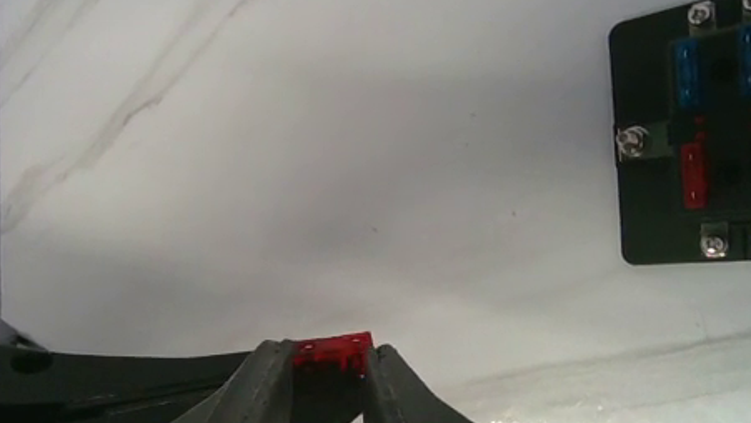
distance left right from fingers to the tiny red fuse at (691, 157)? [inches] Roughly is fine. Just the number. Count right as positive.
4

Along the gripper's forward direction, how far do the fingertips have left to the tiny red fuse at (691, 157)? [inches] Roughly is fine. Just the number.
3

